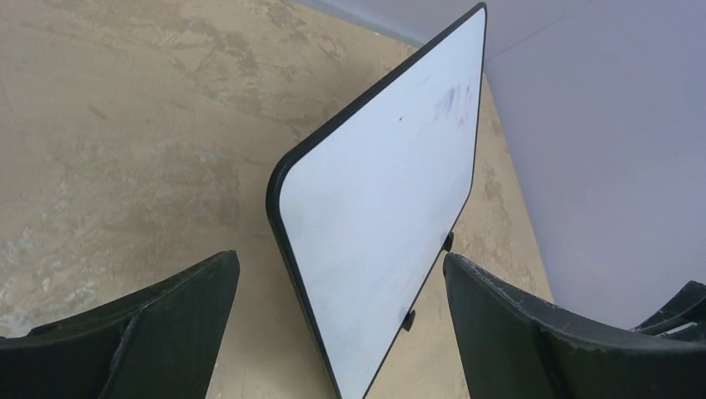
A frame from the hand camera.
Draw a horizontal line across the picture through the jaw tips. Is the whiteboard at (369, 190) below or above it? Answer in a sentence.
The whiteboard at (369, 190) appears above the jaw tips in the picture.
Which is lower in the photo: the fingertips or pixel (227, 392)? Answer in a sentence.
In the photo, pixel (227, 392) appears lower than the fingertips.
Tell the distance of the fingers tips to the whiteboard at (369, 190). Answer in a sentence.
From the fingertips, the distance to the whiteboard at (369, 190) comes to 130 millimetres.
